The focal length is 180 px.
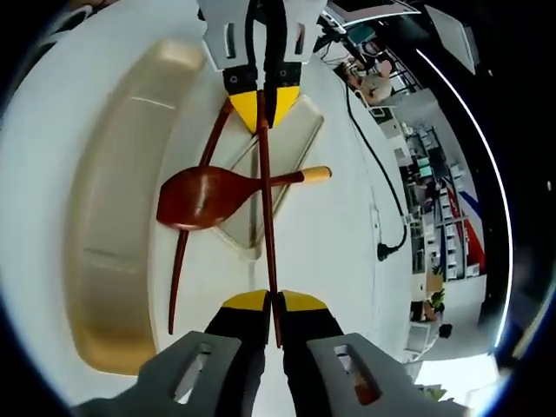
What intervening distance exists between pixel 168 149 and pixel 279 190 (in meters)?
0.101

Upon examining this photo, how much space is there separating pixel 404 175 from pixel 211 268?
13.404ft

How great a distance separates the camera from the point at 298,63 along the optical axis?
0.354 feet

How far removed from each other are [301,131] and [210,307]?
8.33 inches

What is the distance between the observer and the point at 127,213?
8.2 centimetres

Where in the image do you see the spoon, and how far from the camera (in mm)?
(208, 195), 110 mm

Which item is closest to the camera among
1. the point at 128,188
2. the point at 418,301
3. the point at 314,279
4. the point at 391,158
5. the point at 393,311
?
the point at 128,188

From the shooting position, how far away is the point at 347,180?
27.3 centimetres

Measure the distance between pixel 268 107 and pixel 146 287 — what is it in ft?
0.544

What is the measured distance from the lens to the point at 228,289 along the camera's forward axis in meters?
0.116

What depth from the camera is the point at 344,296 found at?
0.208 meters

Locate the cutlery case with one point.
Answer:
(109, 227)

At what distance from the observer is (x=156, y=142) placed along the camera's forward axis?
0.329 ft

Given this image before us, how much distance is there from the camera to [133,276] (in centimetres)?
7.6

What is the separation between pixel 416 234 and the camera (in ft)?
9.188

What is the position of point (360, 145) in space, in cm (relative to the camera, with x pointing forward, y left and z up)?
(37.5, -19.7, 14.4)

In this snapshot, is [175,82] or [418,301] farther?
[418,301]

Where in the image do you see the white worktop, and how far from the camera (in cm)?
(339, 252), 21.5 cm

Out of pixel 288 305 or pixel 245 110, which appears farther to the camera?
pixel 245 110

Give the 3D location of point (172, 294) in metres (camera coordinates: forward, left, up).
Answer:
(0.089, 0.063, -0.053)
